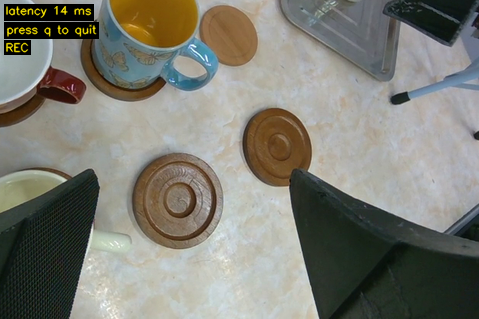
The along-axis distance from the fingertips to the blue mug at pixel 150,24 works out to 259 mm.
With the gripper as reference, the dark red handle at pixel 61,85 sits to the left.
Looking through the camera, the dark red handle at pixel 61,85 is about 286 mm away.
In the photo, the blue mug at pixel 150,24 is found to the left of the gripper.
